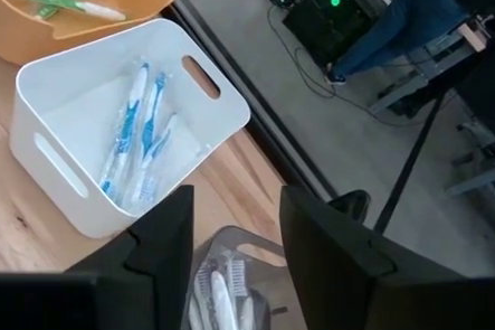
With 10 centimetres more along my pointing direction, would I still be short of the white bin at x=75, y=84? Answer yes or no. Yes.
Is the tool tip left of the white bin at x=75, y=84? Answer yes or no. No.
